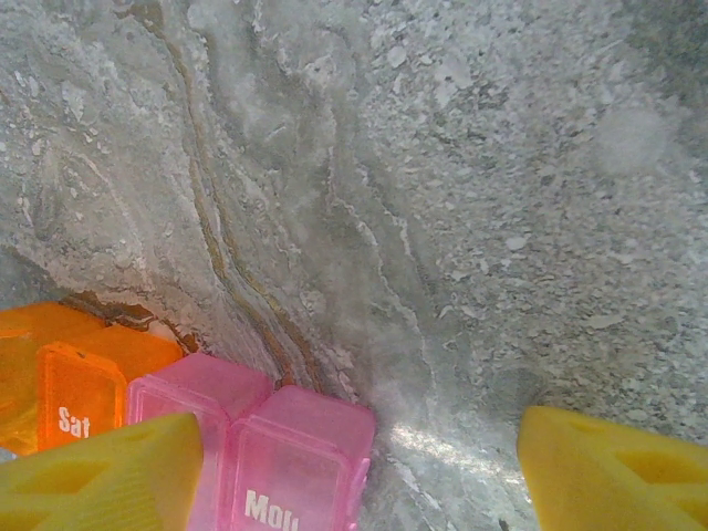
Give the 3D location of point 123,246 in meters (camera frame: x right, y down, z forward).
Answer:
(-0.067, -0.006, 0.124)

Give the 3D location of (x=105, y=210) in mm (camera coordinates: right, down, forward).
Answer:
(-72, -16, 123)

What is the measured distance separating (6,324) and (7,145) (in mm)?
58

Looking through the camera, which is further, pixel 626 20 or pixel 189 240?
pixel 189 240

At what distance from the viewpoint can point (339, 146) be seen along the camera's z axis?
0.318ft

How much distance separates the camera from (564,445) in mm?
76

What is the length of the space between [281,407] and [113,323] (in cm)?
6.7

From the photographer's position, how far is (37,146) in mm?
128

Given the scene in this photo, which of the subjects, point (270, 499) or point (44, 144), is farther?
point (44, 144)

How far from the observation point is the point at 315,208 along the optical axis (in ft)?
0.333

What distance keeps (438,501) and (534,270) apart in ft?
0.200

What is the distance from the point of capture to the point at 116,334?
0.122 m

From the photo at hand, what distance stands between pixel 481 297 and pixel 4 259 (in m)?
0.152

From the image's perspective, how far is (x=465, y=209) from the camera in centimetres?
9.0

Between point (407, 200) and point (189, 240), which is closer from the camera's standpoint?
point (407, 200)

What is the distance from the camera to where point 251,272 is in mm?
111

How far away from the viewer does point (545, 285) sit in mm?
88

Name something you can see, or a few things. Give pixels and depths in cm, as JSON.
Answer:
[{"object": "containers", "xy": [293, 444], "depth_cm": 8.9}, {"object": "marble table", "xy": [465, 166], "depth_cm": 8.9}]
